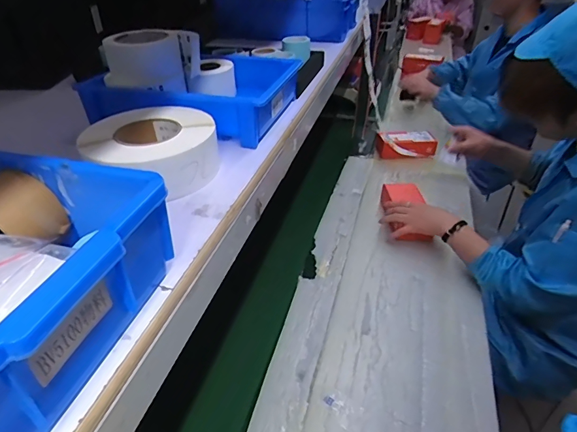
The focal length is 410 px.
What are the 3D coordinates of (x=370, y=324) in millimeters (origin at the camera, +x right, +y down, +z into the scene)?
(164, 220, 837)

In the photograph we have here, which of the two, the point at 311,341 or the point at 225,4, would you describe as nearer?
the point at 311,341

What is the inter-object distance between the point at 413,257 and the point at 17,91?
0.941m

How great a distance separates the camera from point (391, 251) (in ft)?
3.496

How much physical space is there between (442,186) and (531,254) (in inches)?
21.02

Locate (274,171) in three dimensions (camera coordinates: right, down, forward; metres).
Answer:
(-0.020, -0.063, 0.583)

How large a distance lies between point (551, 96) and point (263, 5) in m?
0.670

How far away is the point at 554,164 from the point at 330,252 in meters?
0.592

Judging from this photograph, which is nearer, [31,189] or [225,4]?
[31,189]

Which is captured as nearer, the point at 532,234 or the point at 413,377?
the point at 413,377

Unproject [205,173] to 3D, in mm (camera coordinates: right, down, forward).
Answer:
(-100, -51, 485)

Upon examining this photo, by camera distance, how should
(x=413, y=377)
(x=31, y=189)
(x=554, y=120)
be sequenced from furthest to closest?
(x=554, y=120) > (x=413, y=377) > (x=31, y=189)

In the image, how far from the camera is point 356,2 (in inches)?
42.39

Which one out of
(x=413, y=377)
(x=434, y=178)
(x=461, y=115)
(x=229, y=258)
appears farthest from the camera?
(x=461, y=115)

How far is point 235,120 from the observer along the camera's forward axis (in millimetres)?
549

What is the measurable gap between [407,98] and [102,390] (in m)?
1.763

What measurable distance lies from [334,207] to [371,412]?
0.618m

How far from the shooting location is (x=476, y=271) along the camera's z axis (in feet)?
3.012

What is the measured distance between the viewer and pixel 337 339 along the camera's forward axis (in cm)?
82.6

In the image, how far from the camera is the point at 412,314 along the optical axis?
86.4cm

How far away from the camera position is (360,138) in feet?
5.293

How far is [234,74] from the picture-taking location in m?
0.689

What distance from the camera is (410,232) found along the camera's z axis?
3.401 feet
